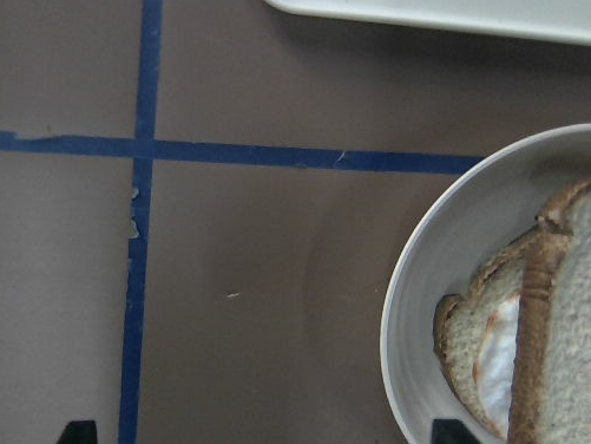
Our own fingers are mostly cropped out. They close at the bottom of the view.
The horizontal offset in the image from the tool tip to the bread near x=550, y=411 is 13.6 centimeters right.
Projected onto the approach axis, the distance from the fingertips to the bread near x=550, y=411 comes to 8.1 centimeters.
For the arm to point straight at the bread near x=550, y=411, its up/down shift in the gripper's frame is 2.9 centimeters down.
